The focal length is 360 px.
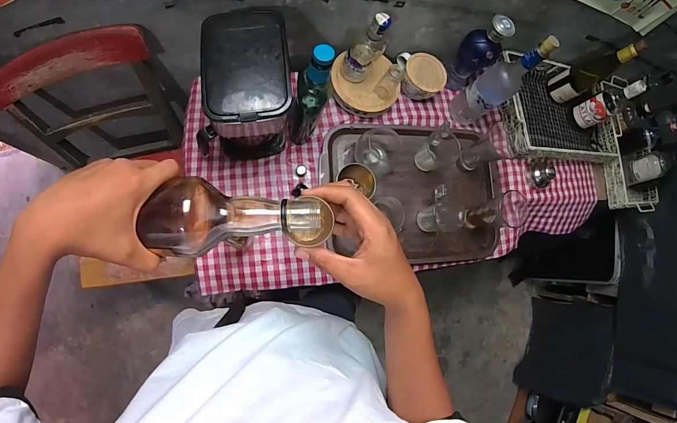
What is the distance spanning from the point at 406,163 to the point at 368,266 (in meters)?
0.498

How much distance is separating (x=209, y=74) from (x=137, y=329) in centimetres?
119.7

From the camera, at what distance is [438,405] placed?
36.9 cm

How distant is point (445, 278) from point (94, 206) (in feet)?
4.540

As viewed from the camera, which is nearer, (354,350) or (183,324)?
(354,350)

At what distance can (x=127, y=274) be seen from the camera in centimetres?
86.1

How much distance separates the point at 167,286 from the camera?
1.202 metres

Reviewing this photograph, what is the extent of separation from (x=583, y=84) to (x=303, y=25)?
712 mm

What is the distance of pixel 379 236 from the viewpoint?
0.320 m

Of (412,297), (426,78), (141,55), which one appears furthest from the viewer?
(426,78)

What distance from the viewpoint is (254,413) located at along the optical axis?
247mm

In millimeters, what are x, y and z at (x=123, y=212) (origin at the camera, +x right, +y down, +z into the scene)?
(-169, 0, 247)

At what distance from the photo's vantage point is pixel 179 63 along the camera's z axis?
2.321 ft

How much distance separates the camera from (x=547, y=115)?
830 mm

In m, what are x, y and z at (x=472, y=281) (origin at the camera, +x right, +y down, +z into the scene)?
(0.594, 0.300, 1.484)

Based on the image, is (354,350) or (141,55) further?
(141,55)

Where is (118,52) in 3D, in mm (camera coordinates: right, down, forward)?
(-419, -315, 552)

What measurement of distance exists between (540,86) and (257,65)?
2.491 ft

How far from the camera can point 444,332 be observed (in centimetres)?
146.1

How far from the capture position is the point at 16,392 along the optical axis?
0.214m

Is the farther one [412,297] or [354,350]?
[354,350]

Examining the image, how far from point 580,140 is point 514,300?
0.923 m

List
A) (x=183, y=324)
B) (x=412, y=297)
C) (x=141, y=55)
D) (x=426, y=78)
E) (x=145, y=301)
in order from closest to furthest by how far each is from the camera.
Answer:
1. (x=412, y=297)
2. (x=183, y=324)
3. (x=141, y=55)
4. (x=426, y=78)
5. (x=145, y=301)
